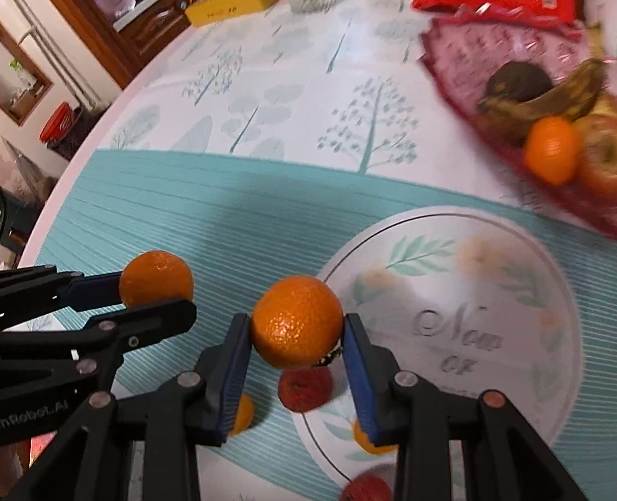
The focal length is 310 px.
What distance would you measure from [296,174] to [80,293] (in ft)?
0.60

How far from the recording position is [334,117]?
260 mm

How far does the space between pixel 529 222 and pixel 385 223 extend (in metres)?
0.11

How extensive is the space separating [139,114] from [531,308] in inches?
20.12

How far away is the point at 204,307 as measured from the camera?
8.49 inches

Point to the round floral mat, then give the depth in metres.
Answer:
[513, 268], 0.171 metres

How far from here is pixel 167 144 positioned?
310 millimetres

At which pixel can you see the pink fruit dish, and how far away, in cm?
(458, 49), 20.1 cm

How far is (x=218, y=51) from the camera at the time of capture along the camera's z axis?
383mm

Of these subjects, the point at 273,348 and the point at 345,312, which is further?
the point at 345,312

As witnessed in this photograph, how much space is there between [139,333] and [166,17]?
1623mm

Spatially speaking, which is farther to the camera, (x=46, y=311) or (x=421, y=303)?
(x=421, y=303)

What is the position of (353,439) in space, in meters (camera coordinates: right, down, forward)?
(0.028, 0.114, 0.156)

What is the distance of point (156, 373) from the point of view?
0.20 m

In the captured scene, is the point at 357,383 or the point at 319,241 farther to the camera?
the point at 319,241

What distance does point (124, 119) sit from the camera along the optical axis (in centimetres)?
37.6

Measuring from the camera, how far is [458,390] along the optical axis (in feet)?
0.50

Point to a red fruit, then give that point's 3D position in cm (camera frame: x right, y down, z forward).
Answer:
(305,387), at (-0.1, 7.4, 15.2)

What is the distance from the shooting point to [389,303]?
0.18 metres

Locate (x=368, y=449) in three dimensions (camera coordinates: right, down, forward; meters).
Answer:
(0.033, 0.106, 0.133)
